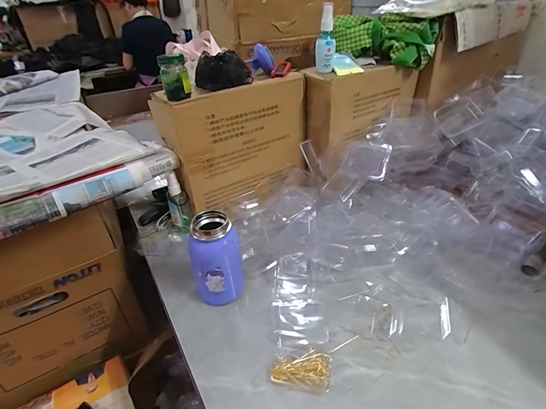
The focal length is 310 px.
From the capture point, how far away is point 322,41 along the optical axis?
61.0 cm

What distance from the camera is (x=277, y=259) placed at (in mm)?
553

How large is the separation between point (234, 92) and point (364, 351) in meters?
0.47

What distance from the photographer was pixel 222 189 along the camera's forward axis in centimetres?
64.6

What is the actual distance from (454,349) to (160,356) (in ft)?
1.98

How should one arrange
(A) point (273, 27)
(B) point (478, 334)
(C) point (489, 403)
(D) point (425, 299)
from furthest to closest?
(A) point (273, 27) → (D) point (425, 299) → (B) point (478, 334) → (C) point (489, 403)

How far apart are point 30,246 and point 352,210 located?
2.015ft

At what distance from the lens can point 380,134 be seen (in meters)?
0.68

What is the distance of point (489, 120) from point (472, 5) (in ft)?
0.81

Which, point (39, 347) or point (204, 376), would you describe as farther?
point (39, 347)

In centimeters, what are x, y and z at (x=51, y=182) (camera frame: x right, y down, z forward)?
(-35.0, -3.5, 49.7)

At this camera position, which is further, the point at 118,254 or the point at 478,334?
the point at 118,254

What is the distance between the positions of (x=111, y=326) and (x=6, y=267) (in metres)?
0.26

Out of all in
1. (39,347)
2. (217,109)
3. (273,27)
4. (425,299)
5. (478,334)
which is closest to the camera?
(478,334)

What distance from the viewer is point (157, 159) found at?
57.1cm

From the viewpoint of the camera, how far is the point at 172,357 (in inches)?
28.89

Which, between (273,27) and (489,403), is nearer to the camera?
(489,403)

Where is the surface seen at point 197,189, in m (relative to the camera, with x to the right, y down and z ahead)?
(-0.149, -0.030, 0.615)

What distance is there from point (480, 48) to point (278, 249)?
66.4cm

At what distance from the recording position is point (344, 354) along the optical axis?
42.2 cm

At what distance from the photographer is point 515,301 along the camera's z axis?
481 millimetres

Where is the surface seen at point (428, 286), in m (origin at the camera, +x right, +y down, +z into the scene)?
(0.256, 0.135, 0.512)

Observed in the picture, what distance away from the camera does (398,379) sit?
39.2 centimetres
